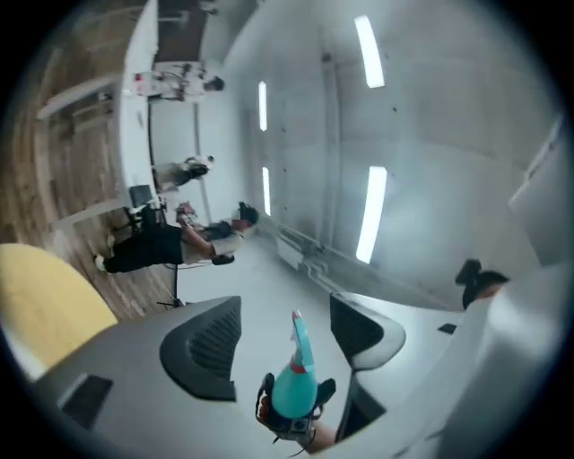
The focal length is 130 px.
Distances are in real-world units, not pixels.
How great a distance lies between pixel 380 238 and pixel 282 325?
252.7 centimetres

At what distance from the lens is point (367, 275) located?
104.26 inches

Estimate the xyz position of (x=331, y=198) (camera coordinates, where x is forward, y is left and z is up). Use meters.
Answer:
(2.828, -0.965, 0.628)

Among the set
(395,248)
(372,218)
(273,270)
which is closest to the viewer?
(372,218)

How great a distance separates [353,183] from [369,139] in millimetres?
893

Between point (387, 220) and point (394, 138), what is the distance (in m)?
1.475

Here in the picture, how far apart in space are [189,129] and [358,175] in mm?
4756

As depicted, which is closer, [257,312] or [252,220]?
[252,220]

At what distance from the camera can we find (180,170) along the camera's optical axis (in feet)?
9.391

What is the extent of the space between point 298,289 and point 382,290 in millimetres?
1914

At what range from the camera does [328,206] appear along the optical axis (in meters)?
2.942

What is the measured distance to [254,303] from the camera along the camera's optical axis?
8.824ft

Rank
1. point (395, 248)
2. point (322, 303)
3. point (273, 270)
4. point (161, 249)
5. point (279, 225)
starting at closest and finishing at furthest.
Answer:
point (161, 249)
point (395, 248)
point (322, 303)
point (273, 270)
point (279, 225)

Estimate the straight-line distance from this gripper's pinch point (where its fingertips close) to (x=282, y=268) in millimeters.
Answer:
3821

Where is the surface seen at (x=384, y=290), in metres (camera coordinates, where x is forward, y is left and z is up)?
(2.387, -2.089, -1.368)

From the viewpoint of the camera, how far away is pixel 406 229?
1955 millimetres

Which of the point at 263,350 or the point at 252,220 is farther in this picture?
the point at 263,350

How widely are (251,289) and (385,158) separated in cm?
391.1

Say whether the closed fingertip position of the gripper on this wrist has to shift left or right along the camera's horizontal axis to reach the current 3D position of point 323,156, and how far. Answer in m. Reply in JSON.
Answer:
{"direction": "right", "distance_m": 0.721}

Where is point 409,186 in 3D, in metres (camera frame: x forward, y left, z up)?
(1.761, -2.047, 0.679)

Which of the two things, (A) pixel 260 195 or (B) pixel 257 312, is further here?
(A) pixel 260 195

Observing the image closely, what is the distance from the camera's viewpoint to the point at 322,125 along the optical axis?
2.274m

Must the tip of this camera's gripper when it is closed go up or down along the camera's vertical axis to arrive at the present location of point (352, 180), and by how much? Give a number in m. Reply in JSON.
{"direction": "up", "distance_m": 0.998}

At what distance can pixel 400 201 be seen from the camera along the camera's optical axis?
1.938 m

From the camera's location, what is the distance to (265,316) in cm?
240.1

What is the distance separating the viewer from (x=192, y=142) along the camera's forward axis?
125.80 inches

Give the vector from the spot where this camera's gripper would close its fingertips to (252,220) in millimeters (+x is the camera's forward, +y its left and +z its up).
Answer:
(1340, 384, 134)
